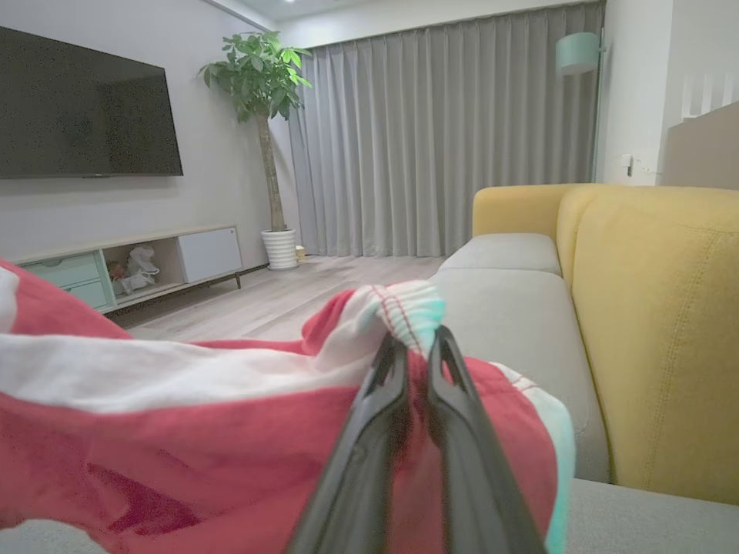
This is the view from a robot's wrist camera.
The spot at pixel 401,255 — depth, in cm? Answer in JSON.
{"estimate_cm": 410.8}
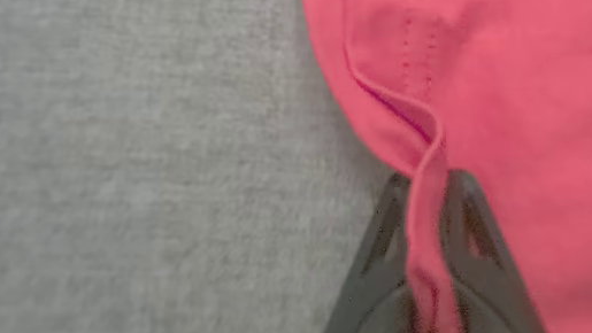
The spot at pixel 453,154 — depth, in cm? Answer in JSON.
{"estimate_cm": 9.9}
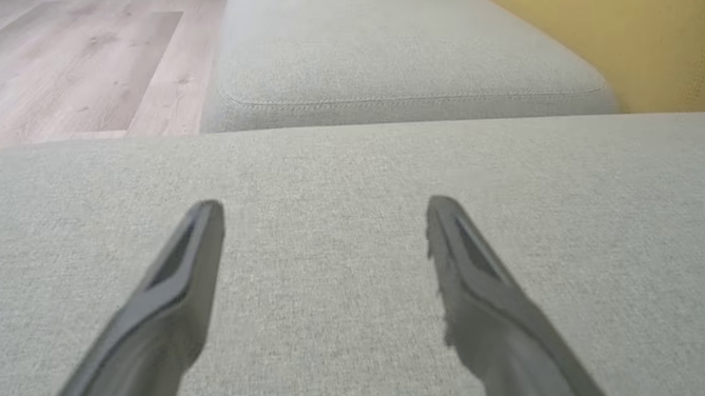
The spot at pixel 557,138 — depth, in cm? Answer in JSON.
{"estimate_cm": 46.0}
